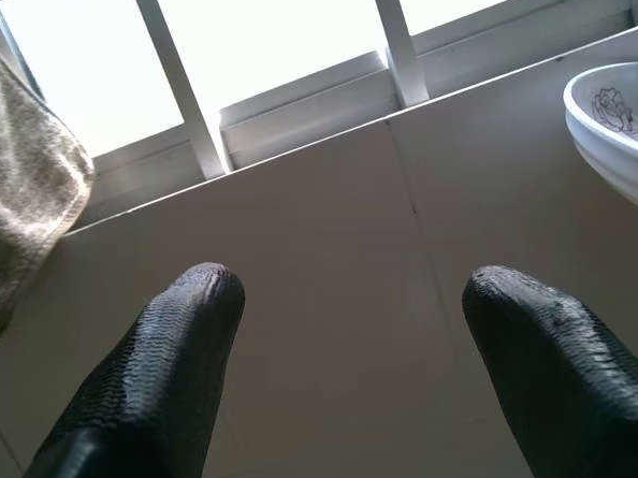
> So how far is the spot at pixel (399,298) from the spot at pixel (444,164) (metres)? Reply in plain English.
Somewhere around 0.100m.
> does the spot at pixel (518,382) sit further than 0.06m away from the lens
yes
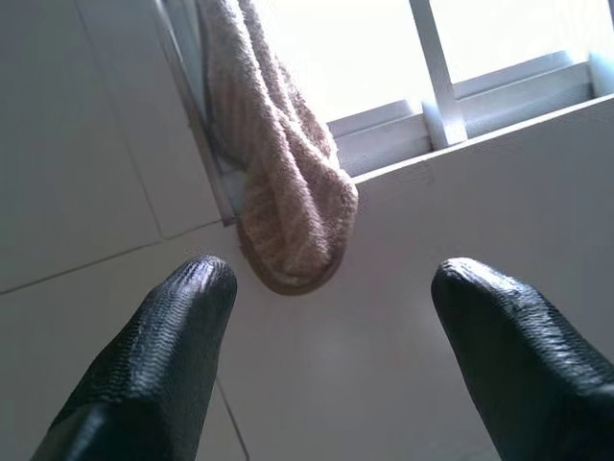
> So how far is the spot at pixel (451,142) from the spot at pixel (206,286) (metres)? Reply in plain English.
Somewhere around 0.292m.
> does the spot at pixel (192,422) sit further than 0.039m away from the lens
yes
